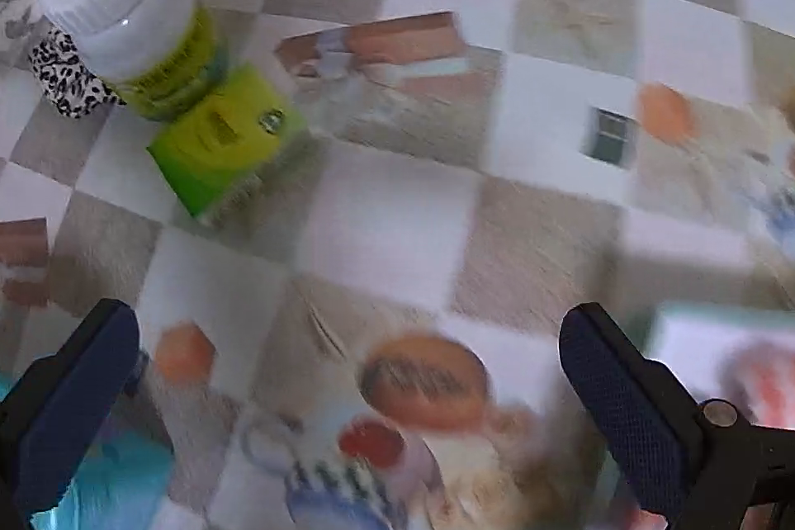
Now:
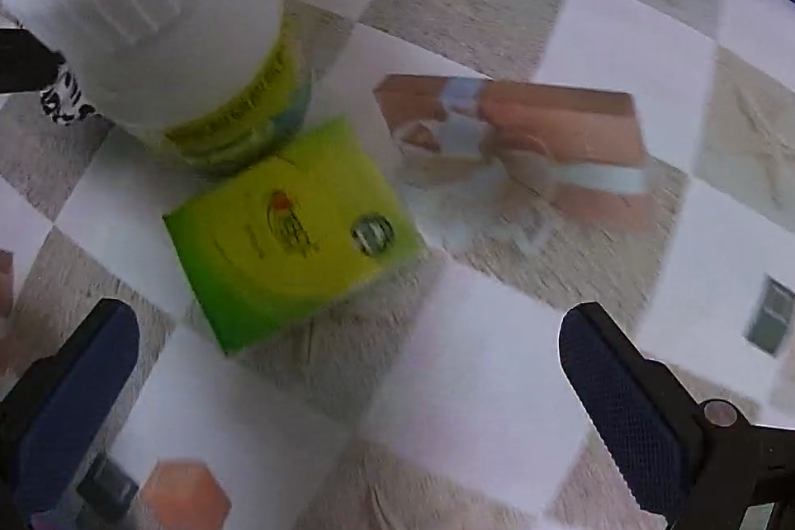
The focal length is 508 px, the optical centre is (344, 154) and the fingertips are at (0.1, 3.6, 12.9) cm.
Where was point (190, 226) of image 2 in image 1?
[164, 149]
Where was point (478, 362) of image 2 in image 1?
[367, 201]
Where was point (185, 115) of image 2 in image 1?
[144, 68]
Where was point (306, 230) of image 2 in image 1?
[233, 128]
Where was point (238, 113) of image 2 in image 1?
[179, 61]
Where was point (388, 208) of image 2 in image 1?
[280, 105]
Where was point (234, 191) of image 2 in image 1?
[188, 120]
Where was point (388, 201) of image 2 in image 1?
[282, 104]
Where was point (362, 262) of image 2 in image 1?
[268, 139]
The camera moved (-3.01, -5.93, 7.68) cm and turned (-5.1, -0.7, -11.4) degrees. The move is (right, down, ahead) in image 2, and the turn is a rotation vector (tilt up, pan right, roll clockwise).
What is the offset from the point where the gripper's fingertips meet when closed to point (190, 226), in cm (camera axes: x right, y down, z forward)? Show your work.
Match in image 1: (164, 149)
Lens distortion: small
With the camera's turn undone = (164, 149) rotated by (5.1, 0.7, 11.4) degrees = (179, 69)
Shift in y = 69 - 226 = -157 px
Pixels from centre = 69 - 154 = -85 px
Depth = (focal length * move down - pixels from centre * move ahead) / shift = (508 * (-5.93) - (-85) * 7.68) / (-157) = (-3012.44 - (-652.8)) / (-157) = -2359.64 / (-157) = 15.0 cm
Right of the camera ~ -4.7 cm
Down from the camera ~ 2.2 cm
From the fingertips = (right, down, depth) - fingertips = (-4.7, 2.2, 15.0) - (0.1, 3.6, 12.9) = (-4.8, -1.4, 2.1) cm
Between the fingers? no
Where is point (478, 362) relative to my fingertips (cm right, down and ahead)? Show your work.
Match in image 1: (367, 201)
Lens distortion: too large to triangulate
Depth ~ 13.9 cm
Right of the camera ~ 4.0 cm
Down from the camera ~ 6.2 cm
From the fingertips = (right, down, depth) - fingertips = (4.0, 6.2, 13.9) - (0.1, 3.6, 12.9) = (3.9, 2.6, 1.0) cm
Between the fingers? no
